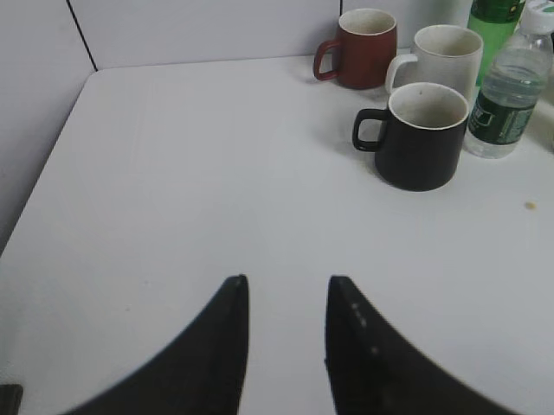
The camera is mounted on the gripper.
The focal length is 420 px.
**Tell me how far into the scene pixel (254,93) sits, measured from the camera. [inches] A rough figure will do. Don't use digits.**
twenty-four inches

**Let me know the depth of pixel (351,272). [inches] A rough figure will do. Don't use digits.**
sixteen inches

**Checking: how far is pixel (5,51) from pixel (254,93)? [inches] A rough figure will do. Don't use digits.**
twelve inches

**Which is the far one, pixel (513,48) or pixel (5,51)?**
pixel (5,51)

